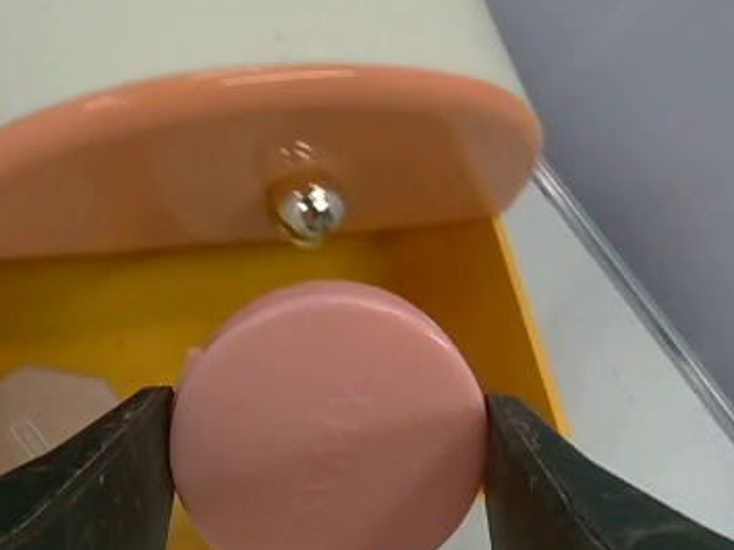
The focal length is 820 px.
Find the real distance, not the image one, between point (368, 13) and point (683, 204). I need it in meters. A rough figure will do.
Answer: 0.46
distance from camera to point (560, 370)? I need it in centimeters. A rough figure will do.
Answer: 53
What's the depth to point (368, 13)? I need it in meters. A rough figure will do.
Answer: 0.21
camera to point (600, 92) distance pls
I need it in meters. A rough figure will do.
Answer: 0.61
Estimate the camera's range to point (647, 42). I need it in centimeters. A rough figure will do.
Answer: 57
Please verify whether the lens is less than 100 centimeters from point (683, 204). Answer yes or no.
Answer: Yes.
